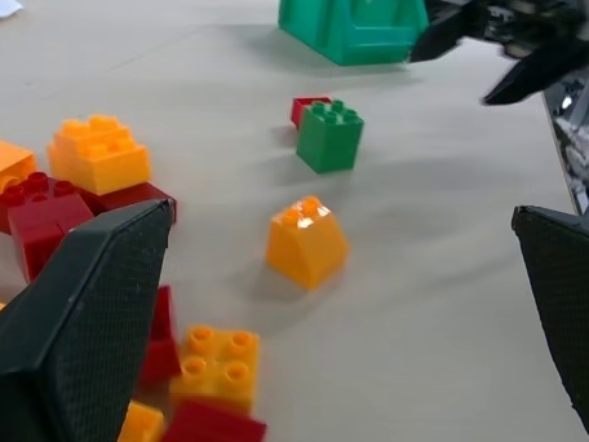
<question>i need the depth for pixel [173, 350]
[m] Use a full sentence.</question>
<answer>Pixel [173, 350] has a depth from the camera of 0.178 m.</answer>
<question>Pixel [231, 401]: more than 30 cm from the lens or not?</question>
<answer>no</answer>
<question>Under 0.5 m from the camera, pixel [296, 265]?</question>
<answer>yes</answer>
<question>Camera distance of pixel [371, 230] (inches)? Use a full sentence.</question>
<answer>From the lens, pixel [371, 230] is about 11.5 in away.</answer>
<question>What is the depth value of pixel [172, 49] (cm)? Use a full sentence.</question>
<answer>The z-distance from the camera to pixel [172, 49] is 50.7 cm.</answer>
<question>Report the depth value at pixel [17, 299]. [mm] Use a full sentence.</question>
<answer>The estimated depth of pixel [17, 299] from the camera is 67 mm.</answer>
